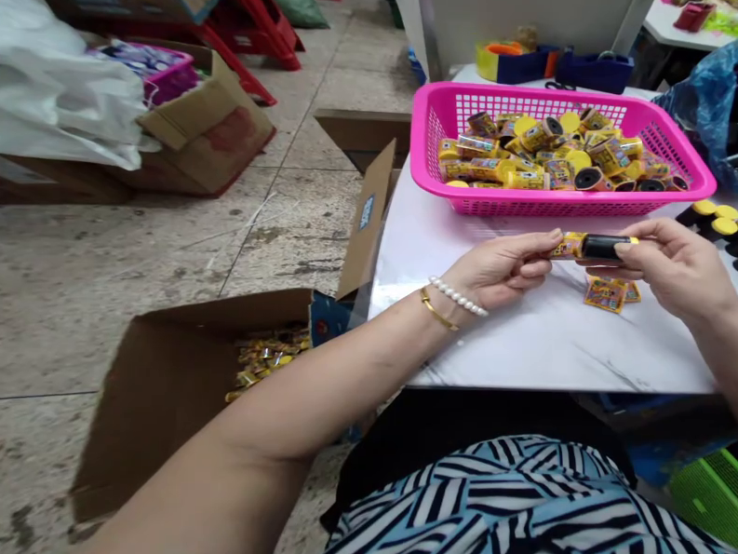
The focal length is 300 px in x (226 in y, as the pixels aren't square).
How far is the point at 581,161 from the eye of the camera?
0.26 meters

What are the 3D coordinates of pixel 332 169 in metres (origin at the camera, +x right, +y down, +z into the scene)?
(-0.148, -0.626, 1.512)

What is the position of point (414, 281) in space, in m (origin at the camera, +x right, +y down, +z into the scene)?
(0.045, 0.006, 0.346)

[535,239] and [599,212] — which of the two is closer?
[535,239]

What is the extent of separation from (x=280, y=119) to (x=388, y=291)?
175.8 centimetres

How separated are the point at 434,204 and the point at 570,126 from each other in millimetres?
238

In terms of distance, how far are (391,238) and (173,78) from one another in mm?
1284

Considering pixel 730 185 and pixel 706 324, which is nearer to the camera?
pixel 706 324

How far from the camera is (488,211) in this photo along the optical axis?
339mm

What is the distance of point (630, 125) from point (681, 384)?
0.47 metres

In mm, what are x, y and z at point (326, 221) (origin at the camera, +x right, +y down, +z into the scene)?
(-146, -286, 1360)

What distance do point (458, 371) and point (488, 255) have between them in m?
0.15

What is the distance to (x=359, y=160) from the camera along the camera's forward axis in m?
1.08

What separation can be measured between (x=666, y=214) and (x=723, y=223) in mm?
83

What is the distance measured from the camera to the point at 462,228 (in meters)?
0.36

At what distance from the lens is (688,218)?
0.917 feet

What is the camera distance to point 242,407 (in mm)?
292

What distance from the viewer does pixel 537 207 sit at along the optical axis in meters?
0.31

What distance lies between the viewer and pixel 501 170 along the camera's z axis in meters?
0.29

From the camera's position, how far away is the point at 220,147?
4.598 feet
